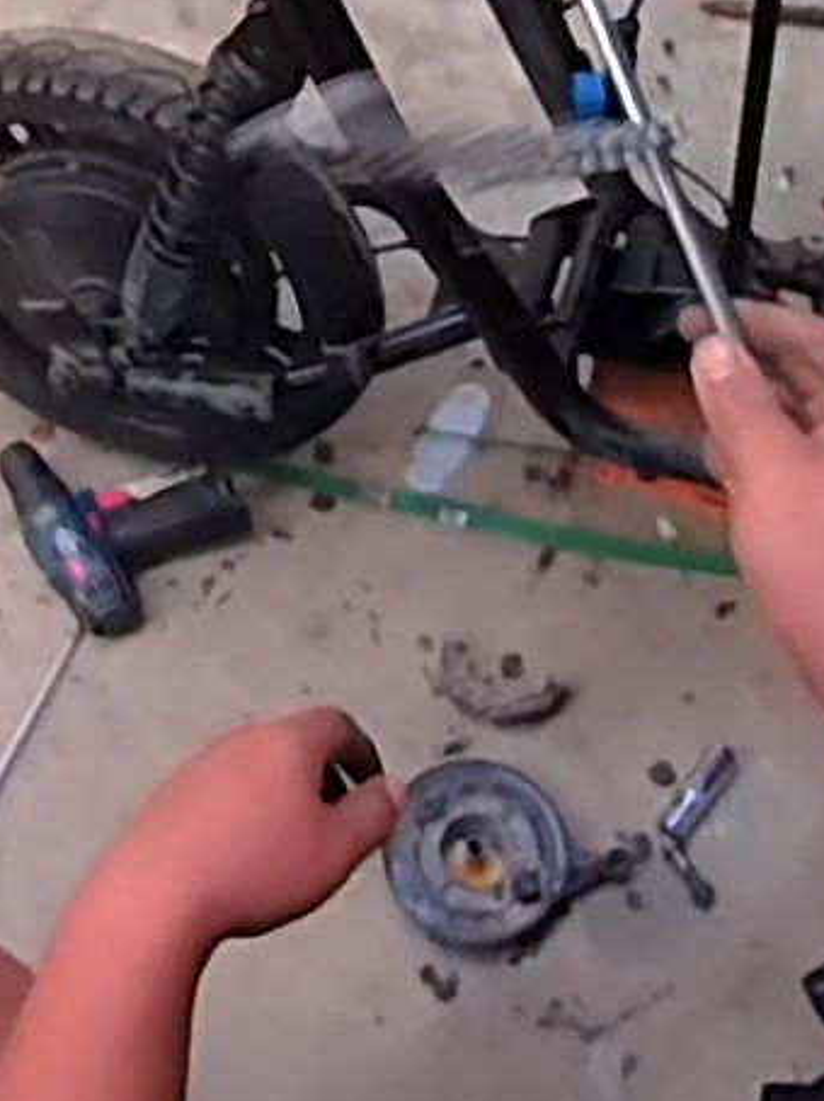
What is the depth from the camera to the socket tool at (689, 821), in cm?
105.9
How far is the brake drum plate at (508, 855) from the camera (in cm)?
104.6
